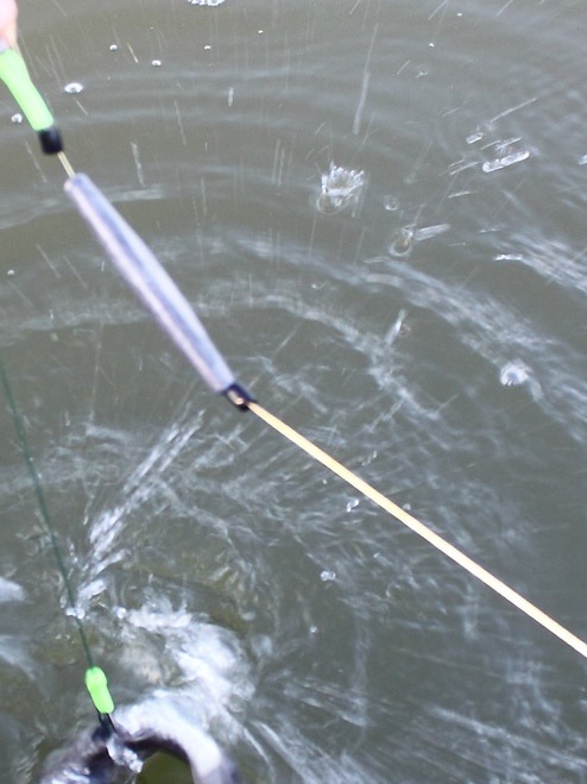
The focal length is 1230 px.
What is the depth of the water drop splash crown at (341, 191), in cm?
302.0
